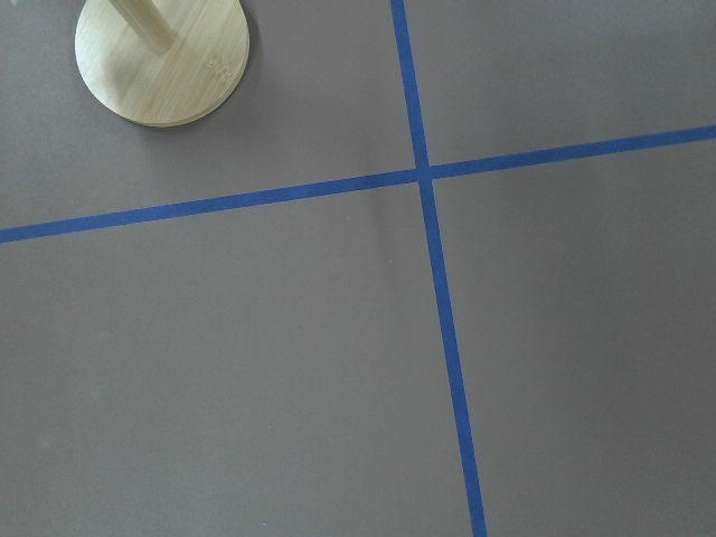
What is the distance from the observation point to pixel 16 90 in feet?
1.28

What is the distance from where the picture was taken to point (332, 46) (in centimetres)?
39.0

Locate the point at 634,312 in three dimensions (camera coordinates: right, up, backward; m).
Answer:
(0.201, -0.030, -0.379)

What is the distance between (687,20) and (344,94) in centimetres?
26.5

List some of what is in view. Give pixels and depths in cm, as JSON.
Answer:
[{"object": "wooden stand", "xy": [161, 60], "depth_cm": 37.6}]

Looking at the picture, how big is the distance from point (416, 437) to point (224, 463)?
0.460 feet

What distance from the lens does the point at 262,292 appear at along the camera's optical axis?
382 millimetres

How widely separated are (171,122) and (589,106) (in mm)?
307

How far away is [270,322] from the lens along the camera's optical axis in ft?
1.25

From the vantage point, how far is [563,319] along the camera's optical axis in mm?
379

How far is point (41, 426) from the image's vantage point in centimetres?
37.9

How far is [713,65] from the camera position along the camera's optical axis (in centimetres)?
38.7

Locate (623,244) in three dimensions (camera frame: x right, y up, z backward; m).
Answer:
(0.194, 0.020, -0.381)

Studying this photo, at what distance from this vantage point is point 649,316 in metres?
0.38

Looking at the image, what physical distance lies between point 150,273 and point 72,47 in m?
0.18
